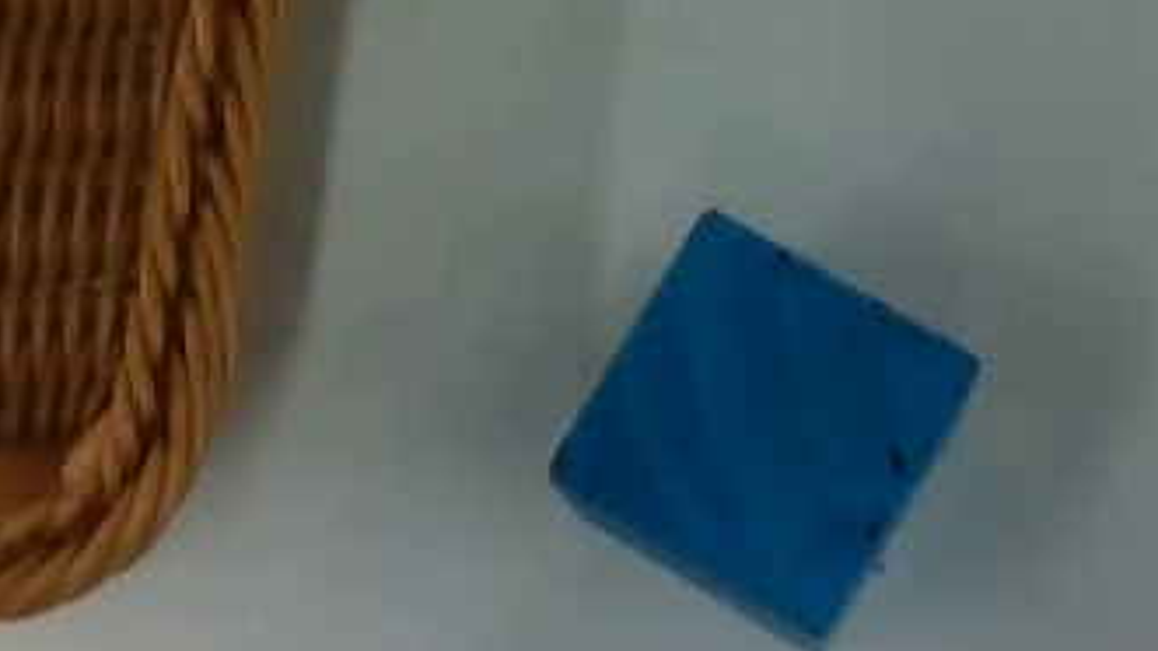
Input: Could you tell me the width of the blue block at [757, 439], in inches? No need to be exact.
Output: The true width of the blue block at [757, 439] is 2 inches.
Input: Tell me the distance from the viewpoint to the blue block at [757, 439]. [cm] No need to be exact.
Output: The distance between the lens and the blue block at [757, 439] is 32 centimetres.
